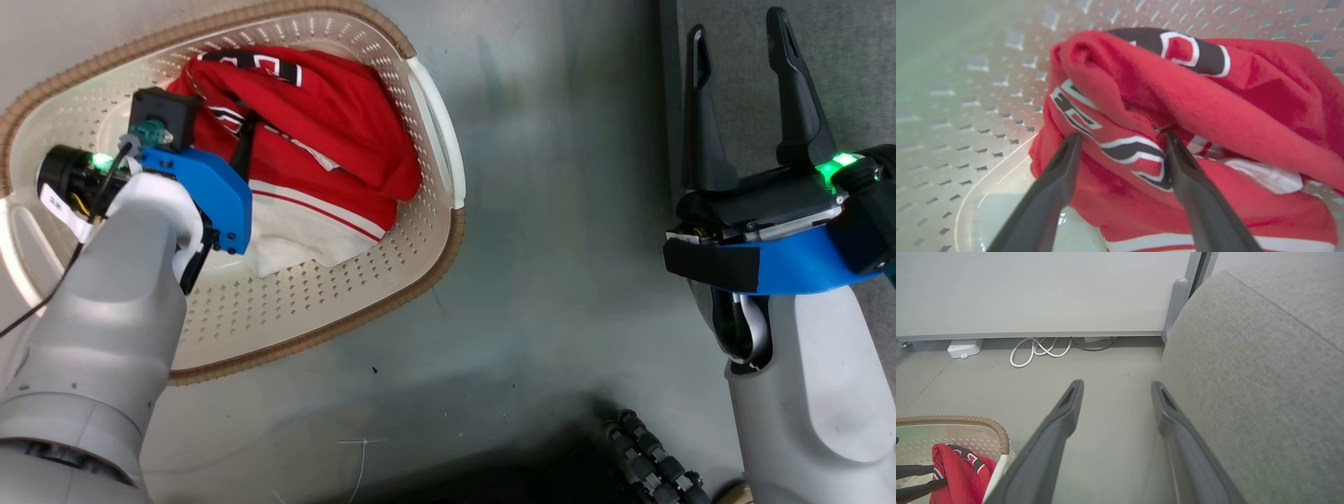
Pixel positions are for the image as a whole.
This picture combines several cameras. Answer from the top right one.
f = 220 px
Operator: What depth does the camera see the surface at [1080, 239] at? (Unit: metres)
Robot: about 0.159 metres
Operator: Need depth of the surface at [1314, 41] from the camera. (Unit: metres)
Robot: about 0.108 metres
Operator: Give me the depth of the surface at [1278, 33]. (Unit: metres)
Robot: about 0.118 metres
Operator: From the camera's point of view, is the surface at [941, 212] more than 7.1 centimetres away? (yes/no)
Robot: yes
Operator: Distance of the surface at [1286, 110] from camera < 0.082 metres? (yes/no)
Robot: no
